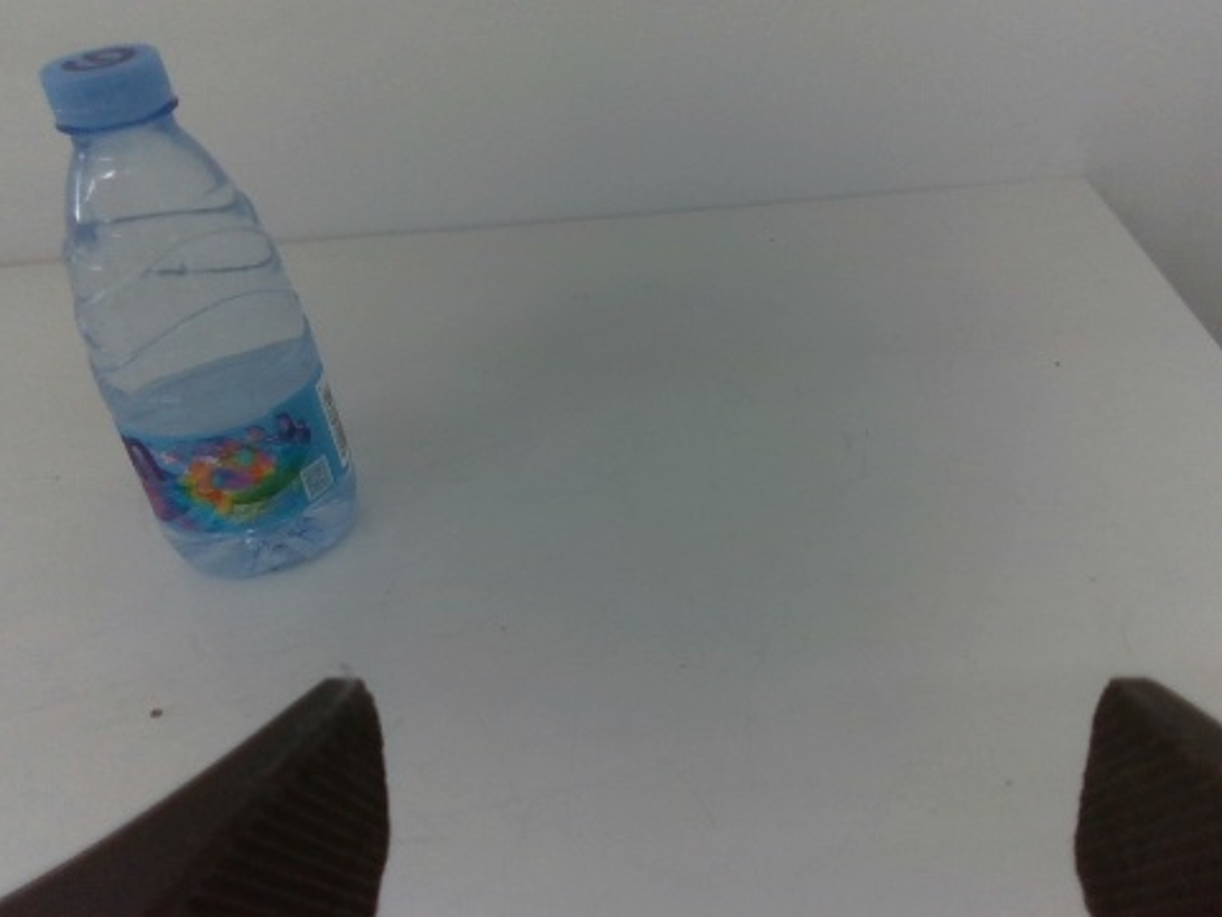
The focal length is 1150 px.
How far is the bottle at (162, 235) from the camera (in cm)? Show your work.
Physical size ≈ 16.2 cm
Opposite edges: (101, 50), (274, 569)
Size in the image = √((274 − 101)² + (569 − 50)²) = 547 px
Depth = focal length × physical size ÷ size in the image = 1150 × 16.2 ÷ 547 = 34.1 cm
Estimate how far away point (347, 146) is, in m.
0.593
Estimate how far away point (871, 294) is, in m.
0.524
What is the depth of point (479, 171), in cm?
60.3
